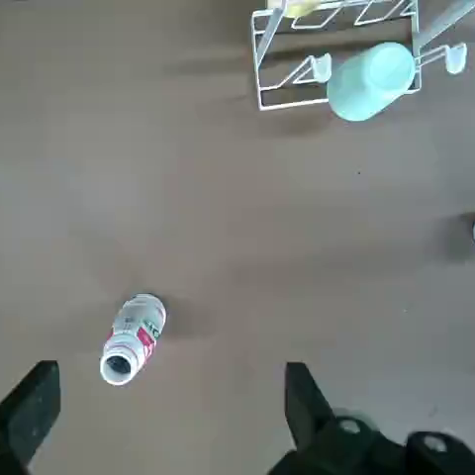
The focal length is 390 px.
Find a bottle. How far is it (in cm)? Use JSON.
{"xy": [140, 321], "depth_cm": 48.3}
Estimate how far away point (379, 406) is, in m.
0.605
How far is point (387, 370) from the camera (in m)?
0.598
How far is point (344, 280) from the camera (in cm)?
58.2
